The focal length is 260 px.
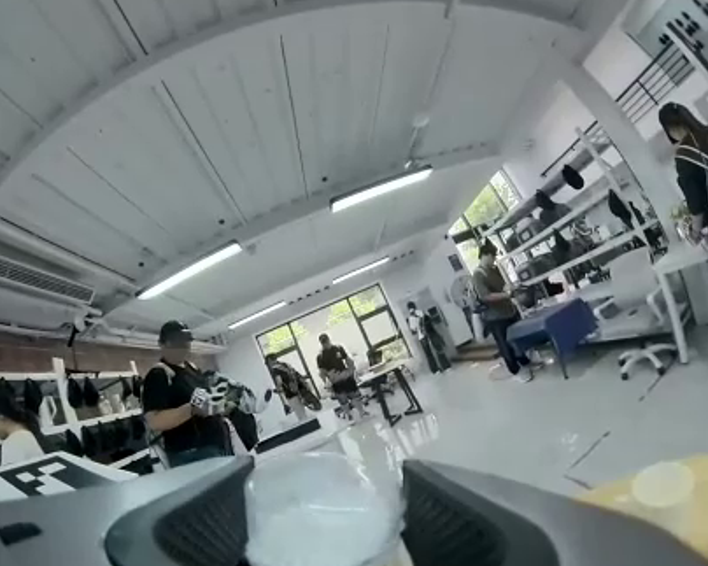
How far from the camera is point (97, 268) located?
6.289 feet

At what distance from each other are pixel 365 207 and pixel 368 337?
2.307 m

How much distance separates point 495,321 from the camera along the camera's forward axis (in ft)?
9.903

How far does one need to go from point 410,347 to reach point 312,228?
279.8 centimetres

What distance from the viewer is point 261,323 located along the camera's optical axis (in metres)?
4.705

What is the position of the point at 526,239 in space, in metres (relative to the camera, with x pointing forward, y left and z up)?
(3.003, -2.089, 0.589)

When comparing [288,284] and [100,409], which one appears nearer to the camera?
[100,409]

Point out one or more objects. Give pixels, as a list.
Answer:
- clear lid [323,510]

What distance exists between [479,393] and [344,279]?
3.065 metres

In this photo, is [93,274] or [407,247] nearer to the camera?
[93,274]

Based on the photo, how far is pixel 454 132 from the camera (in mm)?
2923

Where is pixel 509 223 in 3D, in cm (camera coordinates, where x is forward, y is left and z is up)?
(328.5, -201.5, 82.6)

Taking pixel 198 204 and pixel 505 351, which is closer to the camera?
pixel 198 204

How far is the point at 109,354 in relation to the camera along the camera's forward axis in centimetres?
256.1

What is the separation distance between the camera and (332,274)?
487.1 cm

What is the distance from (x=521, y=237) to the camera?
3.087 meters

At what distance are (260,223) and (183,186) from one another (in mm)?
986

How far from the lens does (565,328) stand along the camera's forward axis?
7.210ft
